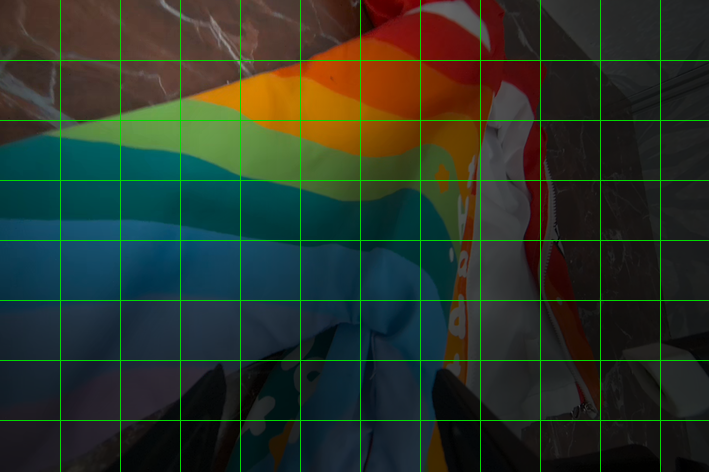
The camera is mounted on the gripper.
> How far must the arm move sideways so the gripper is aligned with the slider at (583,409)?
right by 29.7 cm
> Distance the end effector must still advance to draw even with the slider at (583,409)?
12.6 cm
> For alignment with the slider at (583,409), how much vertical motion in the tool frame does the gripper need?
down by 22.3 cm
